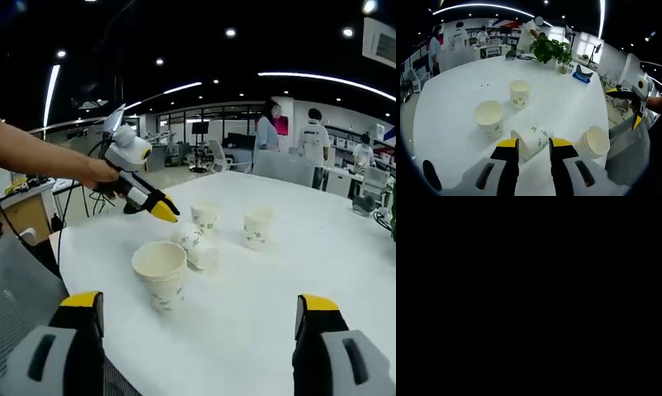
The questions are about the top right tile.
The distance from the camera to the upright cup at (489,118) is 6.1 inches.
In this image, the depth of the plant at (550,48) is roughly 22.8 inches.
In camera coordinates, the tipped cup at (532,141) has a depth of 5.9 inches.
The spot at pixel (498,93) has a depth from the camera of 13.8 inches.
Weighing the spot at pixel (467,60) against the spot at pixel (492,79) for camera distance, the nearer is the spot at pixel (492,79).
